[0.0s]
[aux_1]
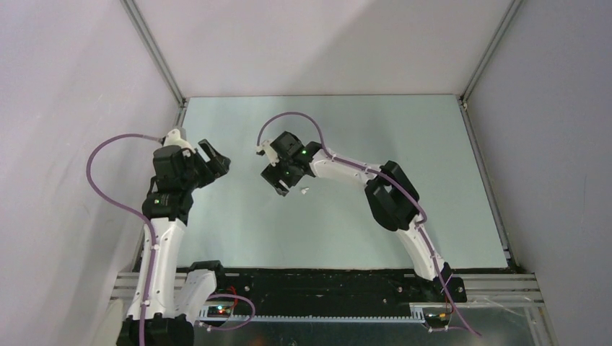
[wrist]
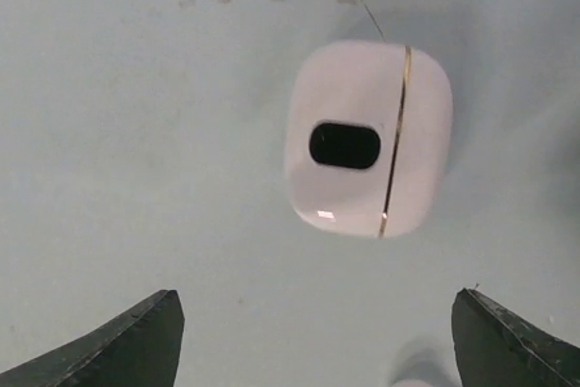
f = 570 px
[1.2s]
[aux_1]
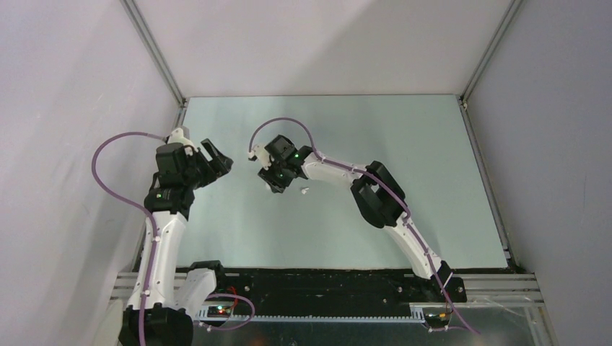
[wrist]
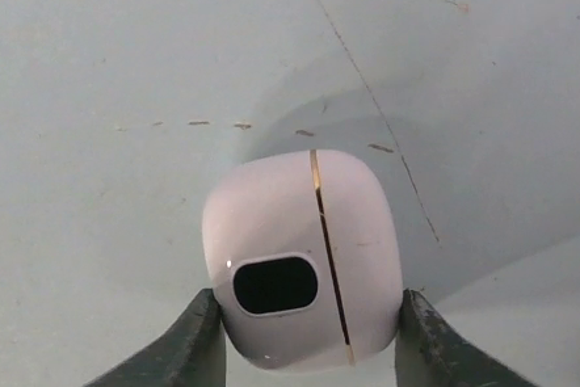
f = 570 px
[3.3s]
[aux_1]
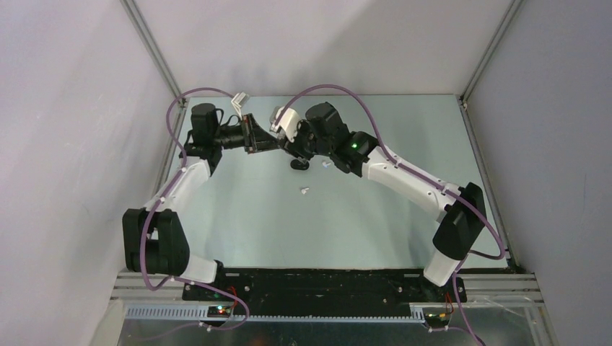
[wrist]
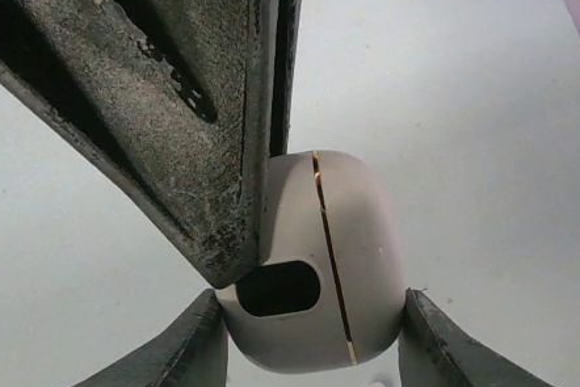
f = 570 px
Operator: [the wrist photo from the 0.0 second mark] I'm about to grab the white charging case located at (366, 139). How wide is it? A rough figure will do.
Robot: It measures about 44 mm.
